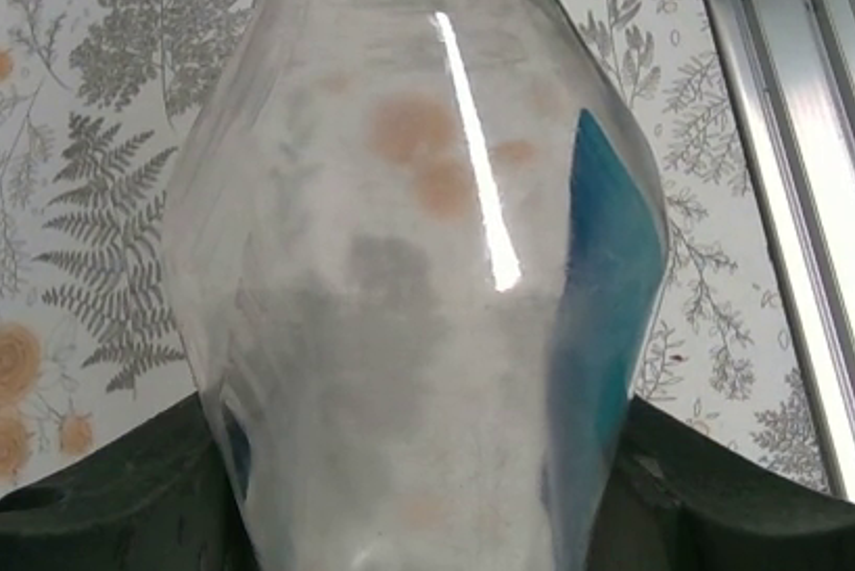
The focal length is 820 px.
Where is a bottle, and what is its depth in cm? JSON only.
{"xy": [414, 237], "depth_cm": 7.4}
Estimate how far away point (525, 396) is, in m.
0.08
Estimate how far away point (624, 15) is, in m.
0.39
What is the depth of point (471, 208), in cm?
7.4
